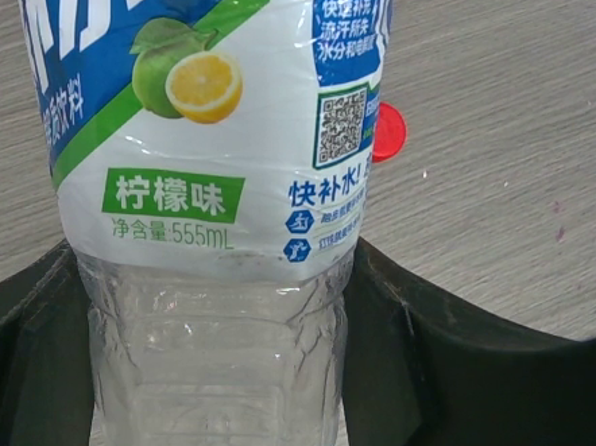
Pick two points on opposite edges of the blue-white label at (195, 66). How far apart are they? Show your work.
True span ≈ 5.9 cm
Edges: (33, 66), (382, 66)
Span in the image = 382 - 33 = 349 px
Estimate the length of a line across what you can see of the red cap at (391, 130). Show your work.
True span ≈ 2.8 cm
Edges: (388, 159), (394, 107)
Span in the image = √((394 - 388)² + (159 - 107)²) = 52 px
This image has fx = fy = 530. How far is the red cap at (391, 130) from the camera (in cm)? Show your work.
Depth = focal length × true span / span in the image = 530 × 2.8 / 52 = 28.5 cm
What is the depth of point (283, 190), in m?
0.090
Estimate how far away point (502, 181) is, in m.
0.297
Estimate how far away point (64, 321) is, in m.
0.101
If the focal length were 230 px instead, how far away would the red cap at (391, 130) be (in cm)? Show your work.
Depth = focal length × true span / span in the image = 230 × 2.8 / 52 = 12.4 cm
